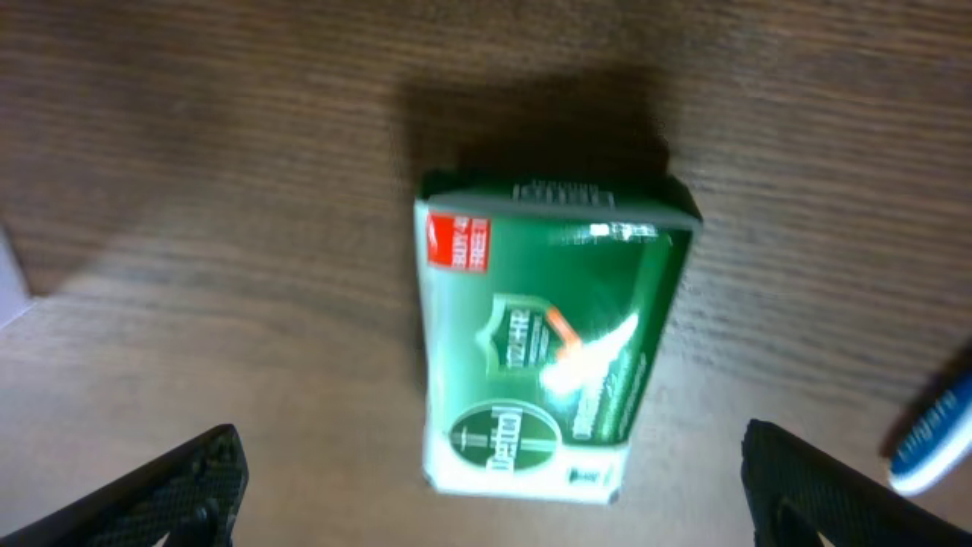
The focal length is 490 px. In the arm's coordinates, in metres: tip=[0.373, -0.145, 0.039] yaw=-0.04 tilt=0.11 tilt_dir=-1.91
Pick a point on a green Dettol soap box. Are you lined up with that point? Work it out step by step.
Green Dettol soap box: at (552, 252)
Spot straight below the gripper: (484, 379)
Error right in the picture ~ 0.013 m
Error up in the picture ~ 0.033 m
Picture right, in the arm's axes = (cos(yaw), sin(yaw)) = (cos(-0.04), sin(-0.04)) = (0.999, -0.040)
Picture up, in the arm's axes = (-sin(yaw), cos(yaw)) = (0.040, 0.999)
Move = error right * picture right + error up * picture up = 0.013 * (0.999, -0.040) + 0.033 * (0.040, 0.999) = (0.014, 0.032) m
New position = tip + move = (0.373, -0.145) + (0.014, 0.032) = (0.387, -0.113) m
Distance to move = sqrt(0.014**2 + 0.032**2) = 0.035 m
Lined up (within 0.02 m)? 0.035 >= 0.02, so no
